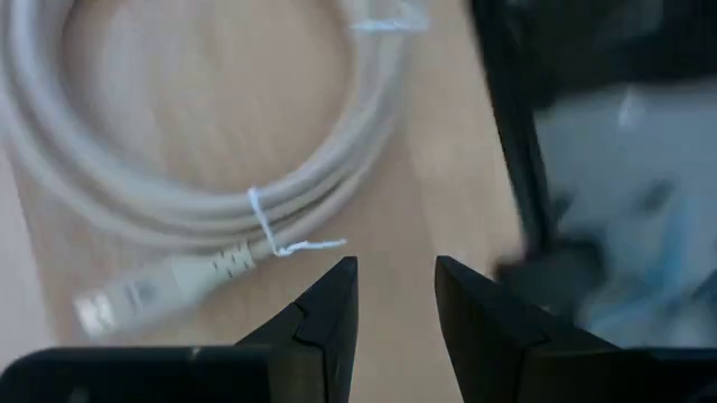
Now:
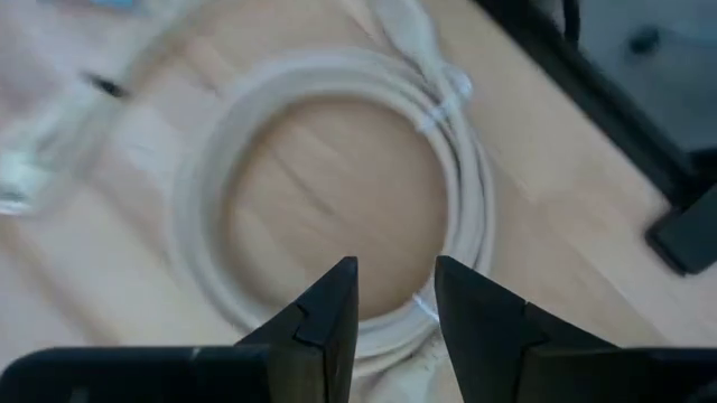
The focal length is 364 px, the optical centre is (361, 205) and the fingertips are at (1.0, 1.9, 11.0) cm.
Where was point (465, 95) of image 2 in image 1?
[415, 29]
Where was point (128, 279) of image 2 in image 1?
out of view
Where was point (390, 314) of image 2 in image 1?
[215, 197]
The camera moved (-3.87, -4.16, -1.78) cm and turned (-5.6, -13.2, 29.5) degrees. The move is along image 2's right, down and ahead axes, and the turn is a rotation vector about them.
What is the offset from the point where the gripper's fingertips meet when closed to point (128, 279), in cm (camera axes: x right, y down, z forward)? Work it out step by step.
Same point in image 1: out of view, so can't triangulate
Depth by eye ≈ 16.3 cm
Right of the camera ≈ -10.6 cm
Down from the camera ≈ 3.3 cm
From the fingertips = (right, down, depth) - fingertips = (-10.6, 3.3, 16.3) - (1.0, 1.9, 11.0) = (-11.6, 1.4, 5.3) cm
Is that point where the fingertips would close? no
